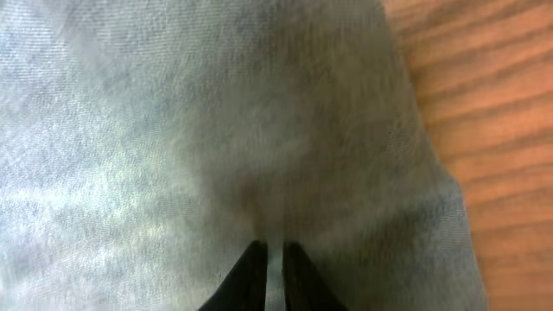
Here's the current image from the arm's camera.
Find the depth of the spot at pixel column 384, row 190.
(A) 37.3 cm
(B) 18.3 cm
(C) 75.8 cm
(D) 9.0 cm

(D) 9.0 cm

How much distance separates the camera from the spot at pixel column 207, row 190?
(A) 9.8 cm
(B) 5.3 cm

(A) 9.8 cm

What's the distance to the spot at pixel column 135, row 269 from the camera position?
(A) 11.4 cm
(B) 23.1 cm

(A) 11.4 cm

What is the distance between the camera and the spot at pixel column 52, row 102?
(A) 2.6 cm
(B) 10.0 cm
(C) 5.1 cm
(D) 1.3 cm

(B) 10.0 cm

